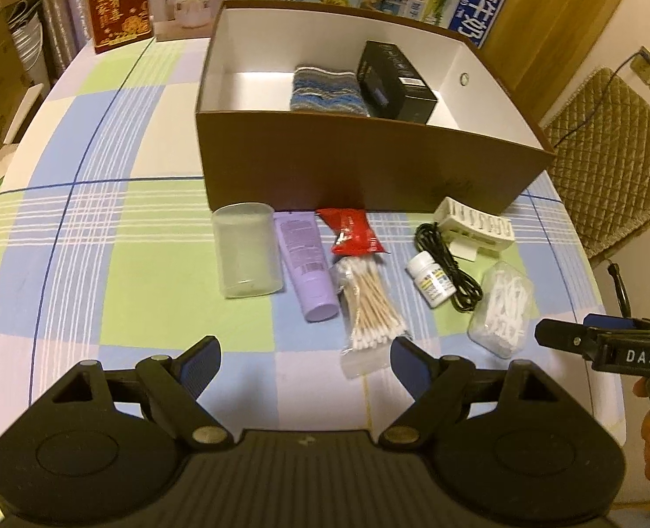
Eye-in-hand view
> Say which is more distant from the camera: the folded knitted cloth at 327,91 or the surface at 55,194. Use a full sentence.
Out of the folded knitted cloth at 327,91 and the surface at 55,194, the one further from the camera is the folded knitted cloth at 327,91.
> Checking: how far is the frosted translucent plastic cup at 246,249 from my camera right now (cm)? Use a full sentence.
In this image, the depth of the frosted translucent plastic cup at 246,249 is roughly 26.9 centimeters.
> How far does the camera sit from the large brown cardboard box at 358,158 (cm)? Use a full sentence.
The picture puts the large brown cardboard box at 358,158 at a depth of 25.0 centimeters.
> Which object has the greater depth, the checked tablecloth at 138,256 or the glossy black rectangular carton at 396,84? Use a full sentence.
When the checked tablecloth at 138,256 and the glossy black rectangular carton at 396,84 are compared by camera distance, the farther is the glossy black rectangular carton.
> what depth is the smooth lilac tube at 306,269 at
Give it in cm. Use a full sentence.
From the viewpoint of this photo, the smooth lilac tube at 306,269 is 26.0 centimeters away.
